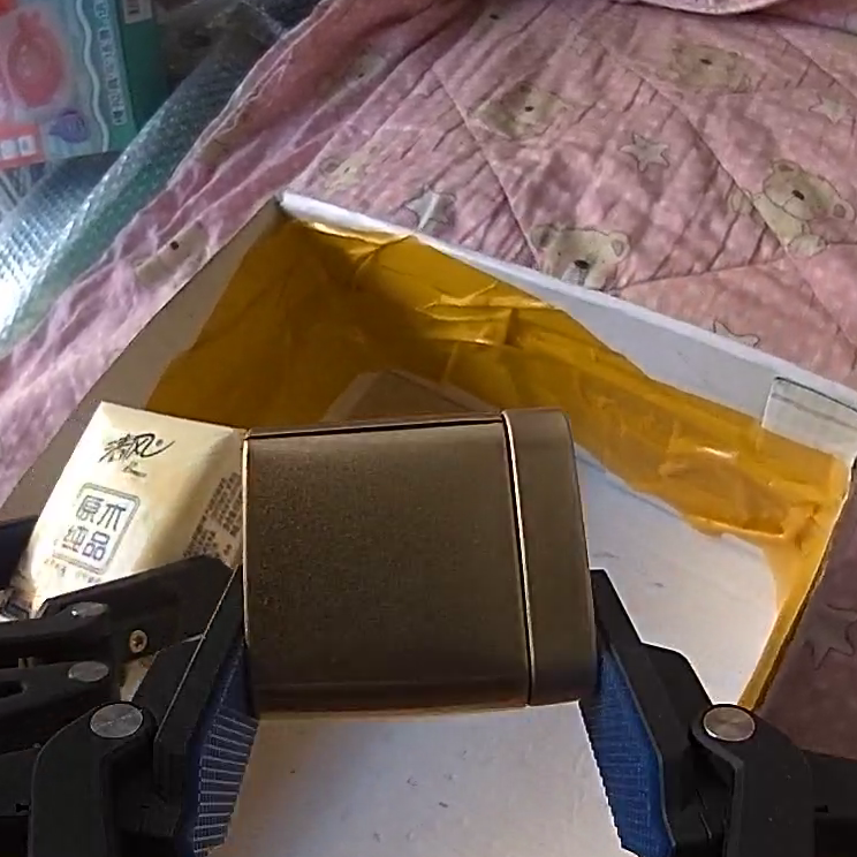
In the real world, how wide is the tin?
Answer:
Roughly 2.0 inches.
